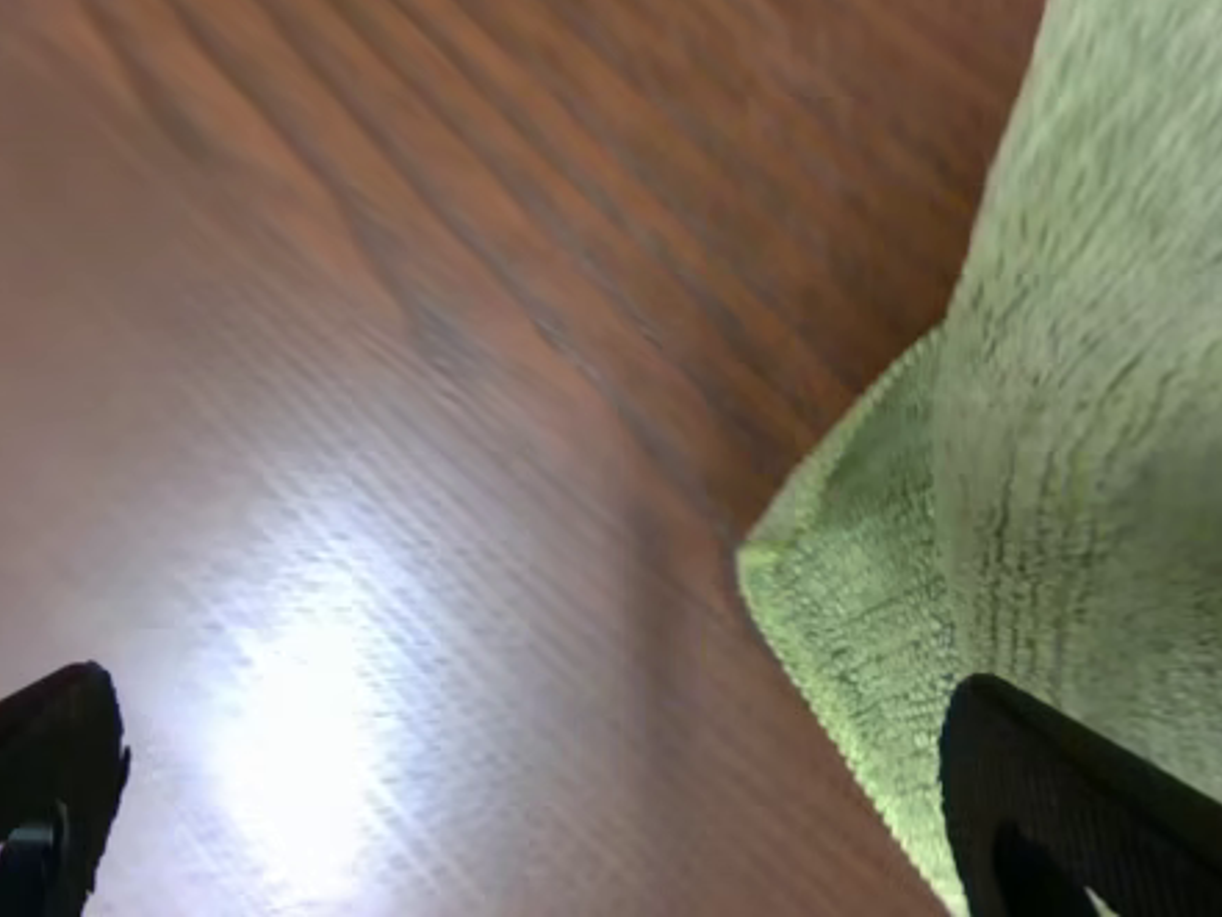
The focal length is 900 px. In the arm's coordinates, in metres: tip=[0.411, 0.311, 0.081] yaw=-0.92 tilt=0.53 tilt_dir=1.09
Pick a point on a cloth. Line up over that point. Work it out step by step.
Cloth: pixel (1093, 516)
Going straight down, the gripper lands at: (627, 612)
Gap right in the image ≈ 0.081 m
Gap up in the image ≈ 0.021 m
Image right, in the arm's axes = (cos(yaw), sin(yaw)) = (cos(-0.92), sin(-0.92)) = (0.606, -0.796)
Image up, in the arm's axes = (-sin(yaw), cos(yaw)) = (0.796, 0.606)
Move = gap right * image right + gap up * image up = 0.081 * (0.606, -0.796) + 0.021 * (0.796, 0.606) = (0.066, -0.052) m
Goal = tip + move = (0.411, 0.311) + (0.066, -0.052) = (0.477, 0.259) m
Distance to move = sqrt(0.066^2 + (-0.052)^2) = 0.084 m
Lined up before the move (within 0.02 m)? 0.084 >= 0.02, so no
